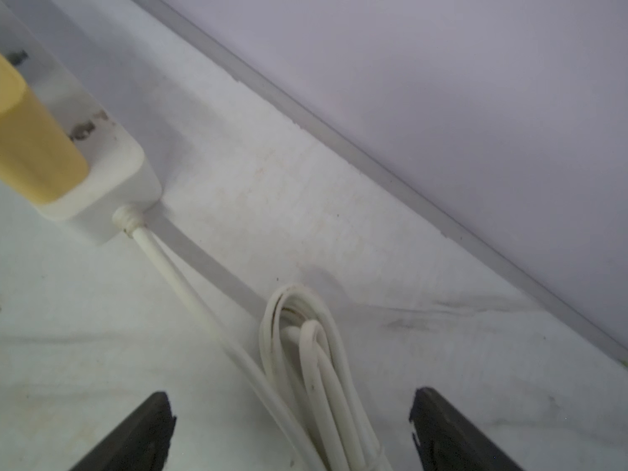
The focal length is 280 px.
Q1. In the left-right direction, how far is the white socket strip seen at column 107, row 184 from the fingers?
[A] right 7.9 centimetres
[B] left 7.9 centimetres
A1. [B] left 7.9 centimetres

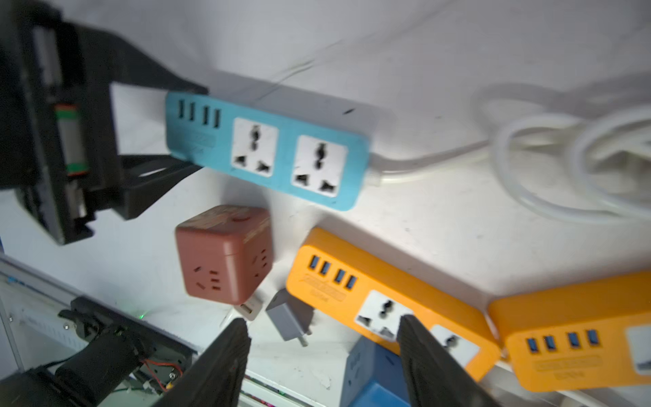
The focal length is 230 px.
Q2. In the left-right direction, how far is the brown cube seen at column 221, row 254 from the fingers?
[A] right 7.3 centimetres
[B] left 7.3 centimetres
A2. [B] left 7.3 centimetres

